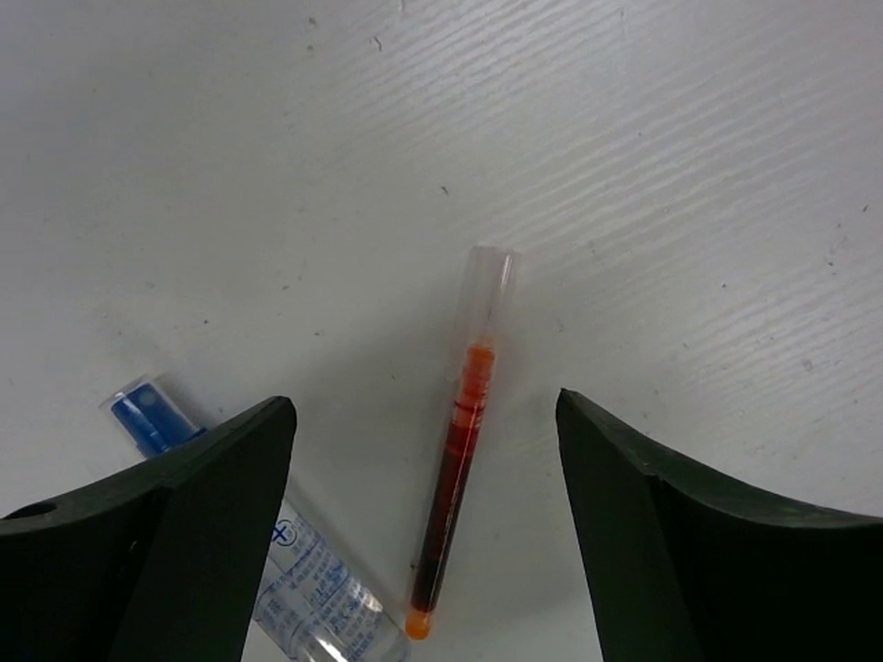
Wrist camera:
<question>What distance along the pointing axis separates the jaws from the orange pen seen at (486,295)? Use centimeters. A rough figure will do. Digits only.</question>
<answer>3</answer>
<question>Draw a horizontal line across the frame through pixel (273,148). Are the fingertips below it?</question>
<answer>yes</answer>
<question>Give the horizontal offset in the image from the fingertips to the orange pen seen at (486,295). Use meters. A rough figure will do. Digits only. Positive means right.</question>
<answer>0.02</answer>
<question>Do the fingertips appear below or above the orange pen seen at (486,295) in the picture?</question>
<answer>below</answer>
